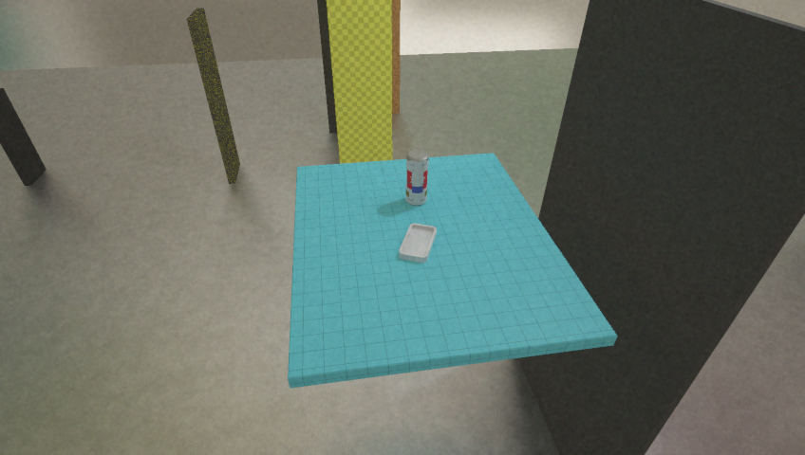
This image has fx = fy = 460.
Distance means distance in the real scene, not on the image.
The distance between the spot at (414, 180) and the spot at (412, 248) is 7 in.
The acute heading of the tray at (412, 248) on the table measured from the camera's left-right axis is 75°.
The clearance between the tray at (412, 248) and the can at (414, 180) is 4 in.
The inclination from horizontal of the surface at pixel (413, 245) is 0°.
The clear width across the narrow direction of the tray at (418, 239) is 2 in.
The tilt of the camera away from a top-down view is 53°.
